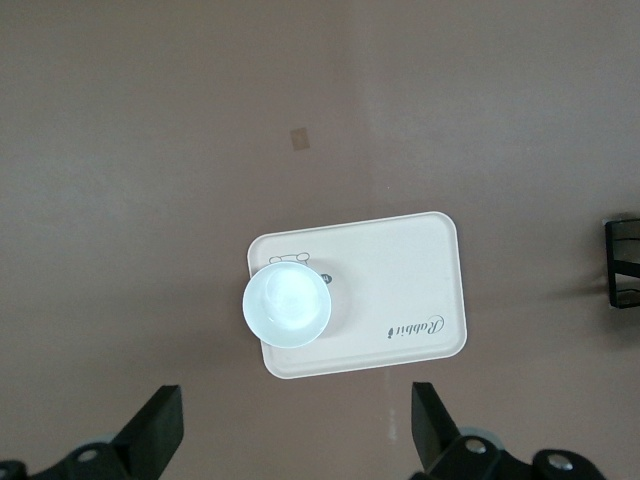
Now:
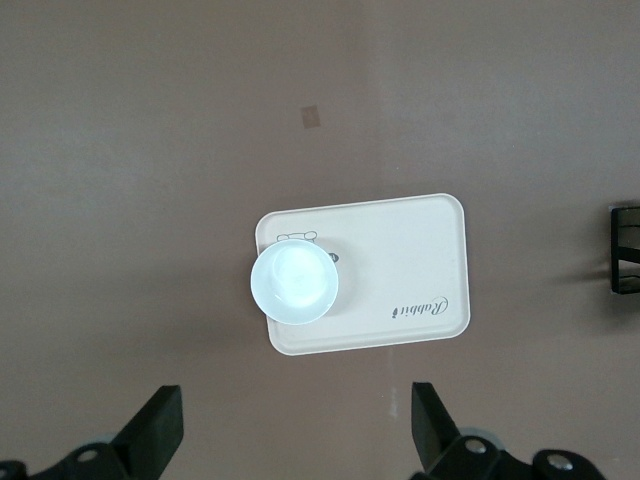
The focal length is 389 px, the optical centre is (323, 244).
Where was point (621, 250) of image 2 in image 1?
[617, 264]
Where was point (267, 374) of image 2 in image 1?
[263, 398]
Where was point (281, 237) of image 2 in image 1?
[273, 259]
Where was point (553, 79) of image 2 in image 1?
[540, 95]
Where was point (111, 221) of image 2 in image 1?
[103, 247]
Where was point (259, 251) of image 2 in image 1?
[251, 274]
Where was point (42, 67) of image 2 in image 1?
[35, 98]
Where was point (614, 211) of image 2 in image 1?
[608, 224]
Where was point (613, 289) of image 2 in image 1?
[611, 303]
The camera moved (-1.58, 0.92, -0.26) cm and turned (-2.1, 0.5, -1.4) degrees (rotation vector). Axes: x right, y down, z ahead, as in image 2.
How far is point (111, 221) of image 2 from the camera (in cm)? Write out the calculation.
Same point in image 1: (103, 247)
Lens distortion: small
Without the rotation = (103, 247) rotated by (2.1, -0.5, 1.4) degrees = (99, 227)
Parallax in x = 99 - 111 = -12 px
Pixels from centre = 99 - 323 = -224 px
Depth = (focal length × move right - pixels from centre × move ahead) / parallax = (389 × (-1.58) - (-224) × (-0.26)) / (-12) = (-614.62 - 58.24) / (-12) = -672.86 / (-12) = 56.1 cm
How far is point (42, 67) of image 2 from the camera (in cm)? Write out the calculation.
Same point in image 1: (35, 98)
Lens distortion: small
Without the rotation = (35, 98) rotated by (2.1, -0.5, 1.4) degrees = (29, 73)
Parallax in x = 29 - 42 = -13 px
Pixels from centre = 29 - 323 = -294 px
Depth = (focal length × move right - pixels from centre × move ahead) / parallax = (389 × (-1.58) - (-294) × (-0.26)) / (-13) = (-614.62 - 76.44) / (-13) = -691.06 / (-13) = 53.2 cm
